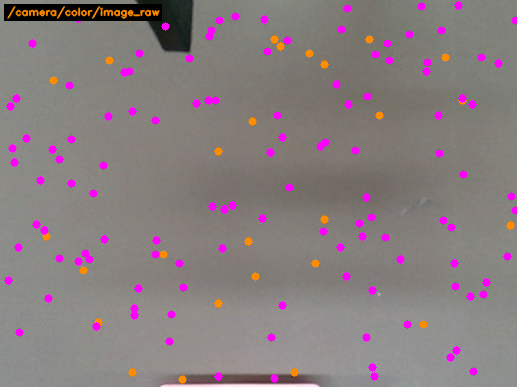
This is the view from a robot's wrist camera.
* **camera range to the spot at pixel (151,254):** 23.7 inches
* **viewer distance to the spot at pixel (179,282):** 23.1 inches
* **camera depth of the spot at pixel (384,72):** 25.2 inches
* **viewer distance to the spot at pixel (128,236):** 24.0 inches
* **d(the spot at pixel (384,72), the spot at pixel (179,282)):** 12.7 inches
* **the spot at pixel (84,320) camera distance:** 23.1 inches
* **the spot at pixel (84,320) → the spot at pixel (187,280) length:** 4.4 inches
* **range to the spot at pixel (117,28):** 27.5 inches
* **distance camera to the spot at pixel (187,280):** 23.1 inches
